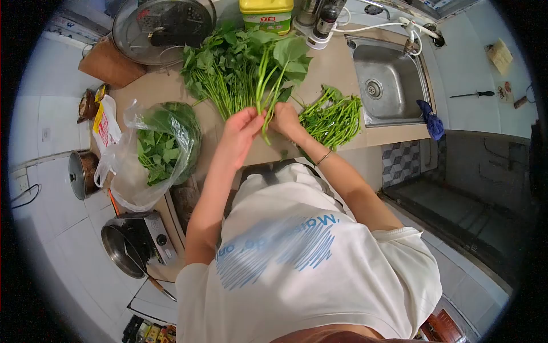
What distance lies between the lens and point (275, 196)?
33.8 centimetres

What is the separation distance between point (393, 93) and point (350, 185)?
70.2 cm

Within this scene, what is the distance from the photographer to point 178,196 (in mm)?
981

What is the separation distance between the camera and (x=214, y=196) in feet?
1.04

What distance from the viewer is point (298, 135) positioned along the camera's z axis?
0.42 metres

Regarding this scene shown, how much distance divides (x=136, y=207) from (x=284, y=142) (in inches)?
18.07

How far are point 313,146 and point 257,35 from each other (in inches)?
11.50

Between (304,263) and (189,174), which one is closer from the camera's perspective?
(304,263)

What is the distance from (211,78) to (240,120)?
261mm

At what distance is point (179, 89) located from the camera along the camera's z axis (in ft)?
1.68

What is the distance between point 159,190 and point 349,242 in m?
0.41

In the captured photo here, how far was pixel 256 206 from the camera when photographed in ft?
1.08

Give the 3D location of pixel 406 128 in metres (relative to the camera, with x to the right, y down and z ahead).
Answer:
(0.734, -0.204, 0.780)

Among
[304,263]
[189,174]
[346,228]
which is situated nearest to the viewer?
[304,263]

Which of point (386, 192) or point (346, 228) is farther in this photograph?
point (386, 192)

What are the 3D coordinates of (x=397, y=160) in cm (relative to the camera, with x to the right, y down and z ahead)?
(122.5, -4.5, 146.4)

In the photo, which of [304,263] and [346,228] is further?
[346,228]

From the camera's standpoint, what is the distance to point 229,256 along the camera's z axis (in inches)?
8.28

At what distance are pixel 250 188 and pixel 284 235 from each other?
225 millimetres

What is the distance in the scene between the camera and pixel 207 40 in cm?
38.8

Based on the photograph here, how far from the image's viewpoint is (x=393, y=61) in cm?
65.4

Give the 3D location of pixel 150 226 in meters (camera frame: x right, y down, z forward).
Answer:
(-0.608, 0.299, 0.648)

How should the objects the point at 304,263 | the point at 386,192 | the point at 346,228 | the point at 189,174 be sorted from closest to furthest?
the point at 304,263 < the point at 346,228 < the point at 189,174 < the point at 386,192
